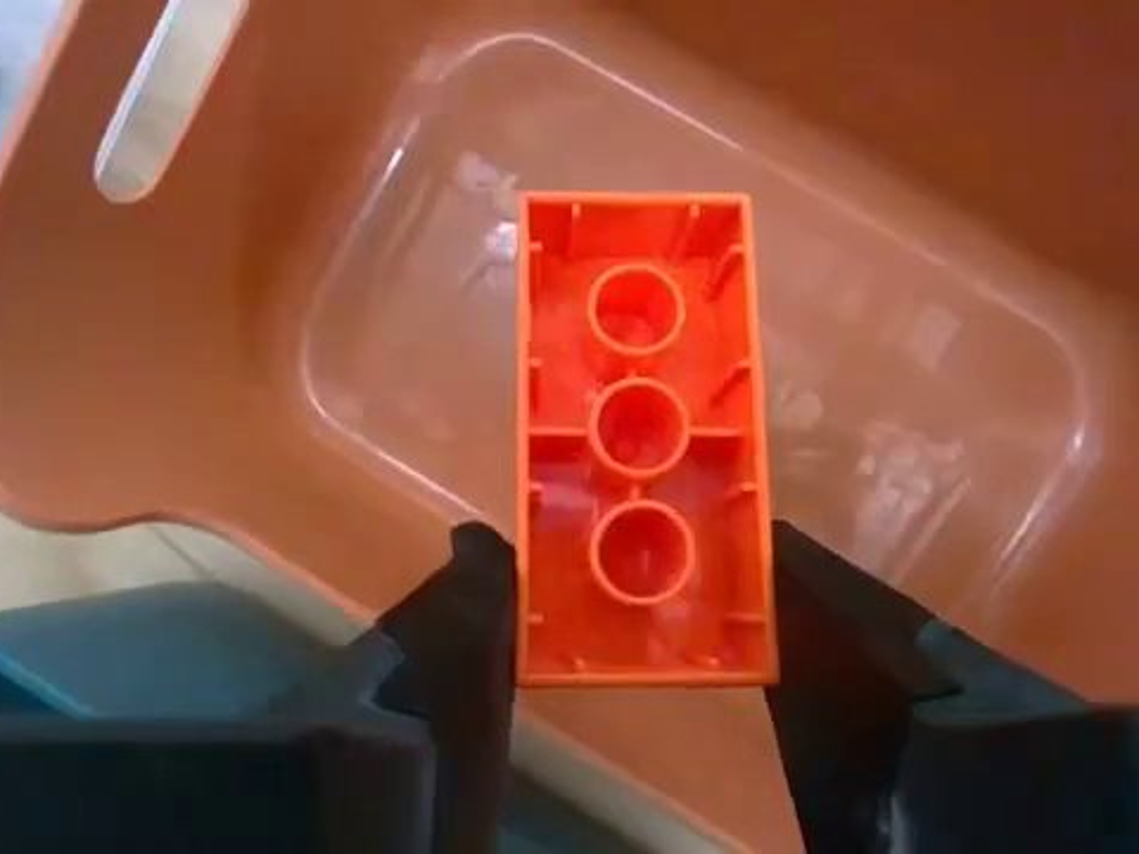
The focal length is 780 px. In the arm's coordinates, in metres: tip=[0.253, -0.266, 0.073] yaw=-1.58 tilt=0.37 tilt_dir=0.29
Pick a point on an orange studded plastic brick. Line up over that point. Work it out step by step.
Orange studded plastic brick: pixel (639, 435)
Going straight down, the gripper lands at: (623, 566)
Gap right in the picture ≈ 0.002 m
Gap up in the picture ≈ 0.019 m
Picture right, in the arm's axes = (cos(yaw), sin(yaw)) = (cos(-1.58), sin(-1.58)) = (-0.009, -1.000)
Picture up, in the arm's axes = (-sin(yaw), cos(yaw)) = (1.000, -0.009)
Move = gap right · picture right + gap up · picture up = 0.002 · (-0.009, -1.000) + 0.019 · (1.000, -0.009) = (0.019, -0.002) m
New position = tip + move = (0.253, -0.266) + (0.019, -0.002) = (0.272, -0.268) m
Length of the move = √(0.019² + (-0.002)²) = 0.019 m
Lined up before moving (within 0.02 m)? 0.019 < 0.02, so yes
